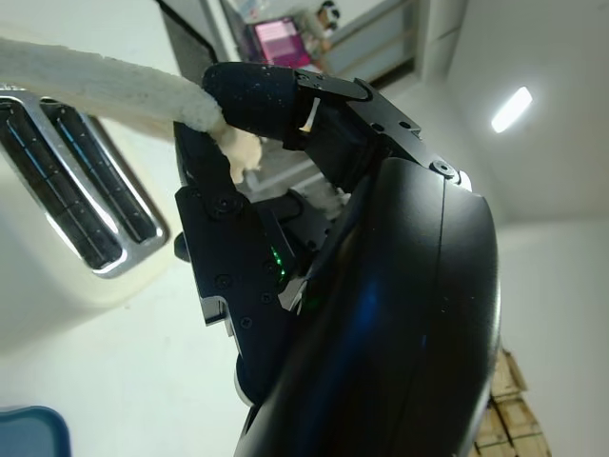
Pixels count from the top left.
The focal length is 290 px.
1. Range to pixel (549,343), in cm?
I'd say 241.5 cm.
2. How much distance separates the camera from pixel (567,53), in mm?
Depth: 2104 mm.
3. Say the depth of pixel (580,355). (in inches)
Pixel (580,355) sits about 90.8 in away.
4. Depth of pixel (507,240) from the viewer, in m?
Maybe 2.807 m.
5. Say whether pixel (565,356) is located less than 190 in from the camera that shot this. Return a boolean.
true
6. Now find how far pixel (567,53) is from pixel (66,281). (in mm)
Around 3244 mm.
